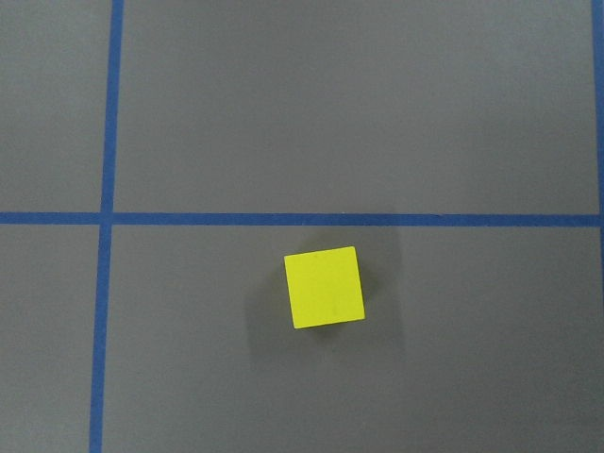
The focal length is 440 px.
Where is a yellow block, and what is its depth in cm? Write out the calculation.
Pixel: (324, 282)
Edge pixels: (319, 251), (329, 322)
Size in the image = √((329 - 319)² + (322 - 251)²) = 72 px
True size ≈ 5.0 cm
Depth = focal length · true size / size in the image = 440 · 5.0 / 72 = 30.6 cm
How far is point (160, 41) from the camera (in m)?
0.37
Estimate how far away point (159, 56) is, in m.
0.37
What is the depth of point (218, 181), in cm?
35.9
